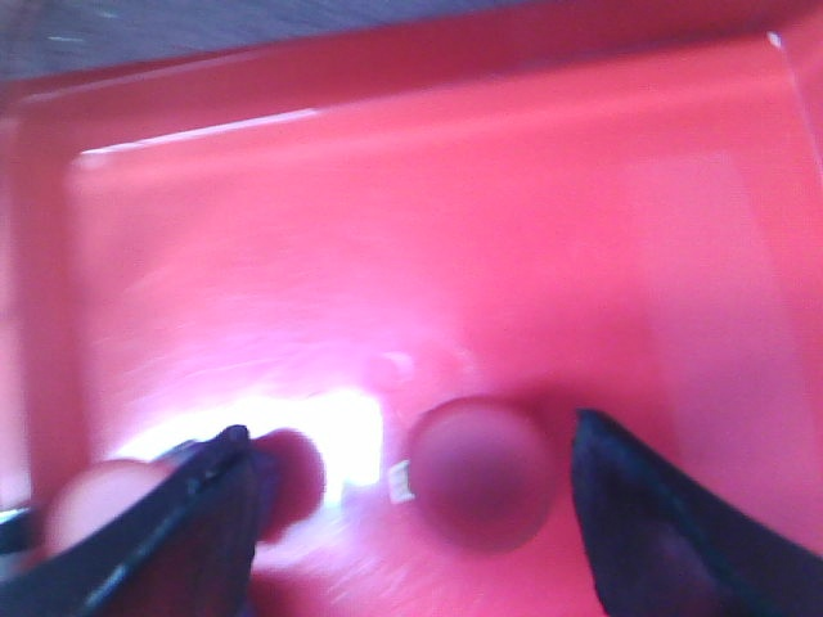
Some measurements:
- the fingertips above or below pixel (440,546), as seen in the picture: Above
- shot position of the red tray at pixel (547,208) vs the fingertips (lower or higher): Higher
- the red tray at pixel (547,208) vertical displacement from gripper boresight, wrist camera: Up 0.016 m
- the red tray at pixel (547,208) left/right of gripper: Right
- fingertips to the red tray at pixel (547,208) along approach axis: 0.142 m
